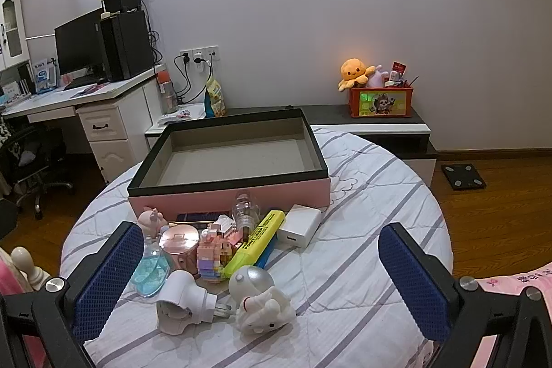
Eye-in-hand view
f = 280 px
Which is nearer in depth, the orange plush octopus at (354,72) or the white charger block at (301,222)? the white charger block
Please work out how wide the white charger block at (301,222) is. approx. 0.04m
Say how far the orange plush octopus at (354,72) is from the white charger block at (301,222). approx. 1.17m
